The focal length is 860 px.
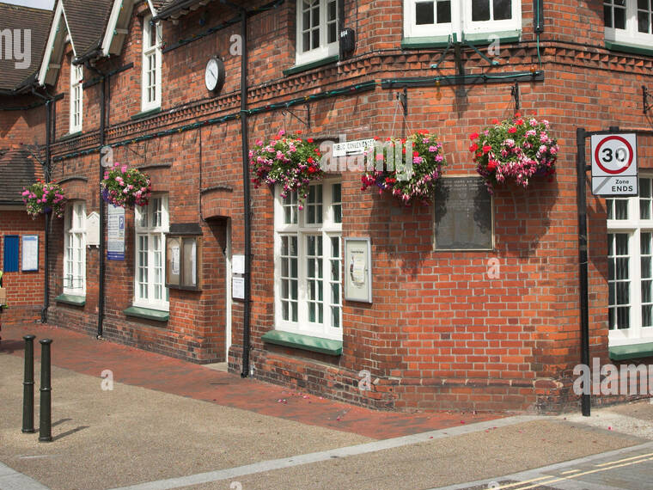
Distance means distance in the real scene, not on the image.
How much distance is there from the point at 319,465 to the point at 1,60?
66.2ft

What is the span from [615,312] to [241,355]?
5743mm

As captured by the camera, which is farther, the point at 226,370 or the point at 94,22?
the point at 94,22

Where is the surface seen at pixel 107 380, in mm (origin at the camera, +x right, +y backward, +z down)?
(-3276, -13180, 2023)

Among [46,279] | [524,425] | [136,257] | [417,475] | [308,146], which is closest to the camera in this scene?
[417,475]

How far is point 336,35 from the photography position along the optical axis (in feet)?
38.2

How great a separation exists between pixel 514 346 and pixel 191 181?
716 centimetres

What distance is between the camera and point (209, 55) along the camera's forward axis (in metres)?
14.7

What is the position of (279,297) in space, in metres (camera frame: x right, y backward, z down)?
(-0.69, -12.84, 0.77)

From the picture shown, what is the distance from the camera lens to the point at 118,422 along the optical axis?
10.2m

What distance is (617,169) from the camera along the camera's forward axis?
9422mm

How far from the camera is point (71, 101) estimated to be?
20.8 meters

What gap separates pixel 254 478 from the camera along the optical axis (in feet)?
25.3

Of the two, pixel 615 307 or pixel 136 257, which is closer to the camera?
pixel 615 307

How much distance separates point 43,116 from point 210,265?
10.6 m

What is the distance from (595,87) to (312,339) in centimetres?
499

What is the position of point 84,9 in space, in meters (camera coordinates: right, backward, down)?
(-5.78, -20.51, -5.62)

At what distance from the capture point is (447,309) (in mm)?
10221

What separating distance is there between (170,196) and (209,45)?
289 centimetres

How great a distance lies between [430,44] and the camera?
10.3 m

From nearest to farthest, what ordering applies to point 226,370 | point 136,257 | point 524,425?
point 524,425 < point 226,370 < point 136,257

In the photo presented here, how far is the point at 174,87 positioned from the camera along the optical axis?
1578 centimetres

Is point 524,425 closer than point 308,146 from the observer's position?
Yes
